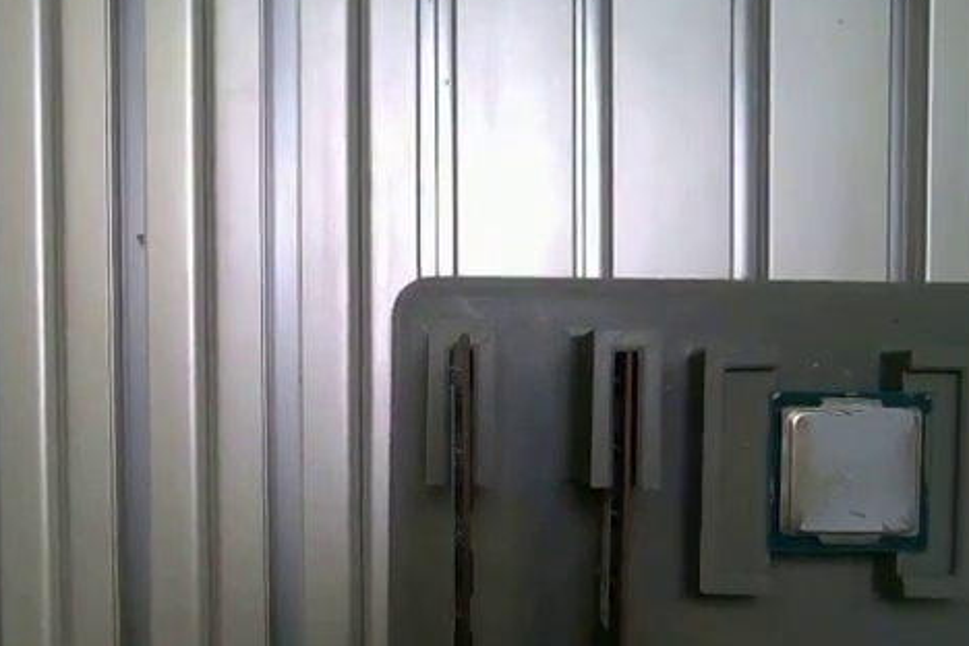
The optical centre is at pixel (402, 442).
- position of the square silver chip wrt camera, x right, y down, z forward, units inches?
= (4.0, 0.2, 7.3)
